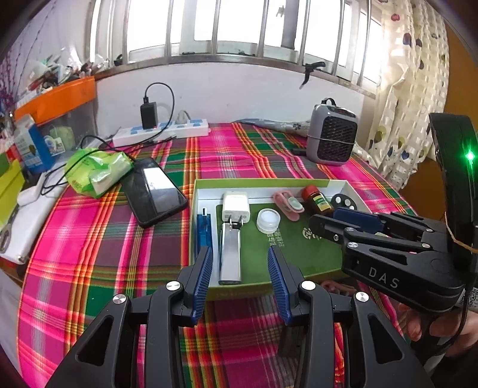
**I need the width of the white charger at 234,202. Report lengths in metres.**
0.032

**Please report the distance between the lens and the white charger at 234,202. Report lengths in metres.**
0.224

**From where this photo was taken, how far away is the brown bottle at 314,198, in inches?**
9.2

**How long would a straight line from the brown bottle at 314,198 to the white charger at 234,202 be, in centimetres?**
10.7

